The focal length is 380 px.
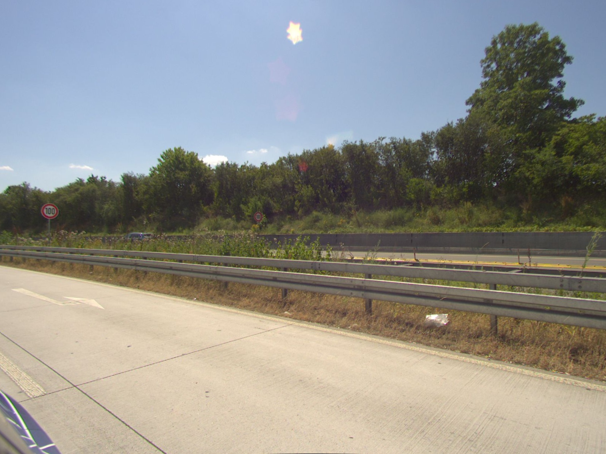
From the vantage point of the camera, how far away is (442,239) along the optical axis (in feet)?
66.4

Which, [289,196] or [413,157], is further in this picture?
[289,196]

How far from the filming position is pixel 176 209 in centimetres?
4134

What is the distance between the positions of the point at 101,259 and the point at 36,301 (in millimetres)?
4313

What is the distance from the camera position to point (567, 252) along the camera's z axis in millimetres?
16582

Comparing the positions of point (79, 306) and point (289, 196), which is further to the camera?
point (289, 196)

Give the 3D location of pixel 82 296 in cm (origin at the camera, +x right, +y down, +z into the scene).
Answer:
(-520, 161, 913)

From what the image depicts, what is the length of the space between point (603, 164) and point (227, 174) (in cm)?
2842

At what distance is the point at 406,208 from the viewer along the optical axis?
23.9 meters

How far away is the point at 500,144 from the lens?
67.3ft

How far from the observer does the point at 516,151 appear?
21.4m

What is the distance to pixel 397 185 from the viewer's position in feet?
82.7

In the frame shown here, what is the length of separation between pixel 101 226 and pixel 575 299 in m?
52.6

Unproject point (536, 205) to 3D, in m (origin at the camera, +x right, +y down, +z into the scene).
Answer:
(12.13, -1.10, 19.24)

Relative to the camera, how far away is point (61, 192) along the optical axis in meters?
59.1

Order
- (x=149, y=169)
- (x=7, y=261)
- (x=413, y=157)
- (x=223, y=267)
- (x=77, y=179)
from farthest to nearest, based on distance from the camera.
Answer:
(x=77, y=179) → (x=149, y=169) → (x=413, y=157) → (x=7, y=261) → (x=223, y=267)

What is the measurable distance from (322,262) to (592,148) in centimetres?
1692

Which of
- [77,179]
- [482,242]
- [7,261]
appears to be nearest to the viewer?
[482,242]

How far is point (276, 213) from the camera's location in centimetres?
3196

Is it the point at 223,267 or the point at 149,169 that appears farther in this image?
the point at 149,169

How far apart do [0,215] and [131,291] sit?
75.9 m

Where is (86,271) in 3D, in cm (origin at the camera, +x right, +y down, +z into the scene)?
(-765, 152, 1363)

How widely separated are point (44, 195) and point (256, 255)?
63109 millimetres
